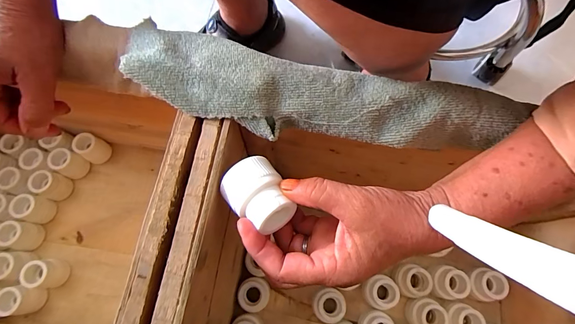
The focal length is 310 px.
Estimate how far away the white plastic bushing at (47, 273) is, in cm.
42.4
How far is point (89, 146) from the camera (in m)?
0.46
